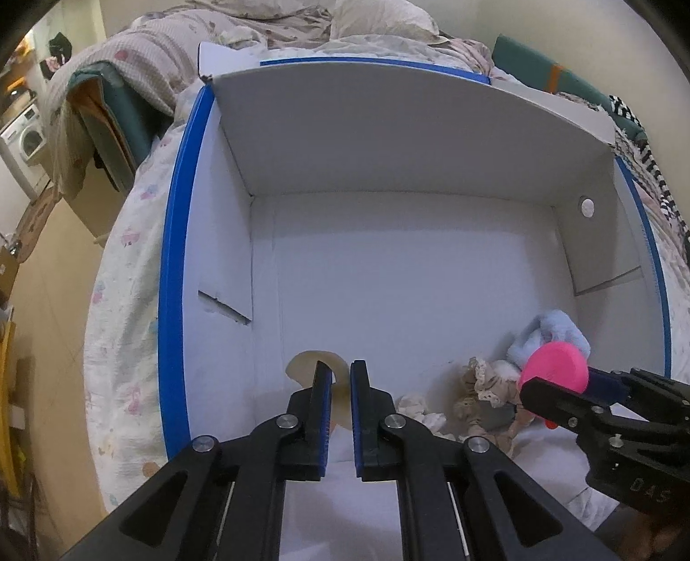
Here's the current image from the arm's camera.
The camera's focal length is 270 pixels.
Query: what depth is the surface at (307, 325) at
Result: 19.1 cm
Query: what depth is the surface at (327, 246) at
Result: 20.9 cm
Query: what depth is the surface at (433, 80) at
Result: 11.8 cm
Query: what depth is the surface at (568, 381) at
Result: 10.5 cm
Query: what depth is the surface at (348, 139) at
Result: 16.5 cm
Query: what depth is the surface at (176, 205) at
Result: 8.5 cm
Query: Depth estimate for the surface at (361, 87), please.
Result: 12.4 cm
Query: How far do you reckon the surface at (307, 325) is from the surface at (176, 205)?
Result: 12.7 cm
